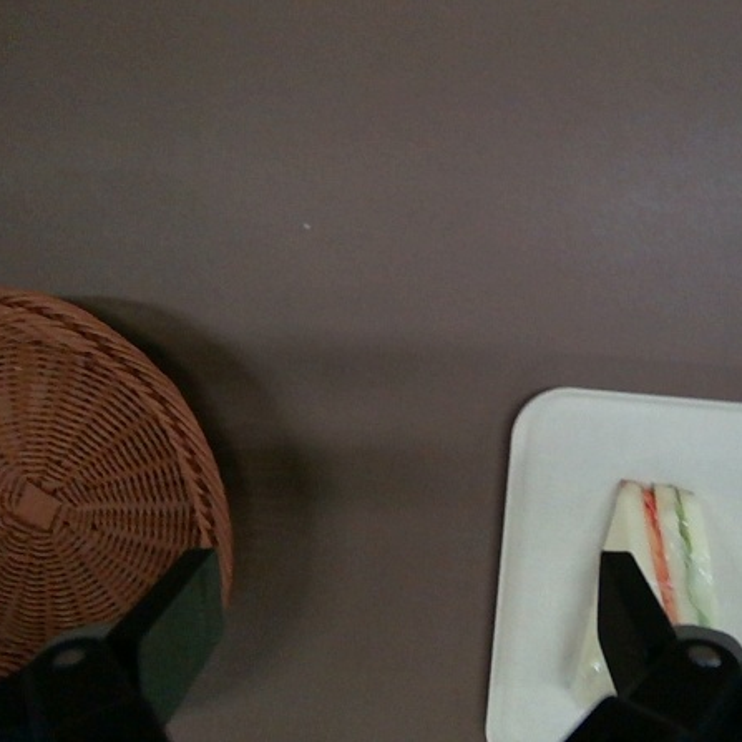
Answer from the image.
Tell me whether the round brown wicker basket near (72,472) is left or right of the end effector.
Answer:
Confirmed: left.
Distance from the jaw tips to the round brown wicker basket along the approach axis?
Answer:
24.2 centimetres forward.
